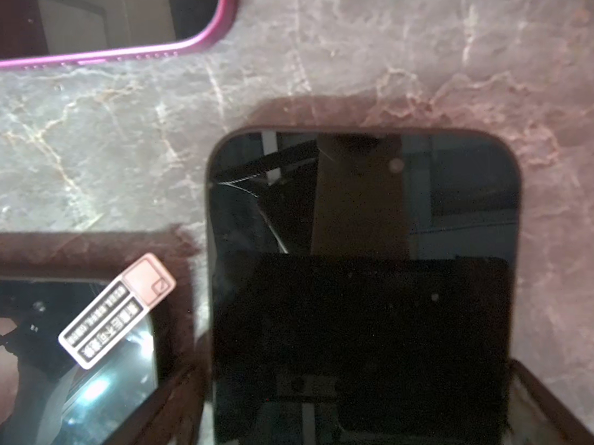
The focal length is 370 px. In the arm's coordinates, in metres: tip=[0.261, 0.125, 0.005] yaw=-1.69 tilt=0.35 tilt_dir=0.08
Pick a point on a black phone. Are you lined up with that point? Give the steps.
Black phone: pixel (364, 227)
Spot straight below the gripper: (338, 385)
Gap right in the image ≈ 0.006 m
Gap up in the image ≈ 0.041 m
Image right, in the arm's axes = (cos(yaw), sin(yaw)) = (cos(-1.69), sin(-1.69)) = (-0.119, -0.993)
Image up, in the arm's axes = (-sin(yaw), cos(yaw)) = (0.993, -0.119)
Move = gap right · image right + gap up · image up = 0.006 · (-0.119, -0.993) + 0.041 · (0.993, -0.119) = (0.040, -0.011) m
New position = tip + move = (0.261, 0.125) + (0.040, -0.011) = (0.301, 0.114) m
Distance to move = √(0.040² + (-0.011)²) = 0.041 m
Lined up (within 0.02 m)? 0.041 ≥ 0.02, so no
